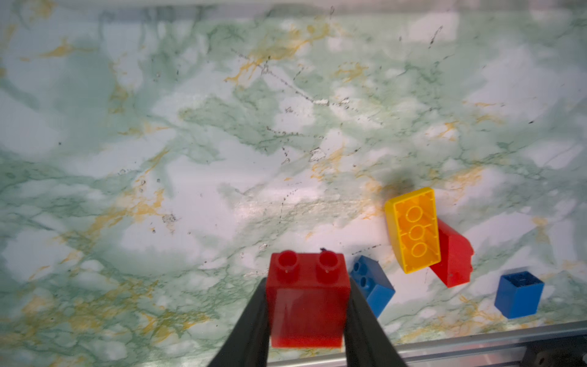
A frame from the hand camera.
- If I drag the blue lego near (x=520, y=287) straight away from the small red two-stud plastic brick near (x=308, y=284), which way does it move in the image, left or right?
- right
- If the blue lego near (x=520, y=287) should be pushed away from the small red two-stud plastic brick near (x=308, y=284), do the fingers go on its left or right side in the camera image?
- left
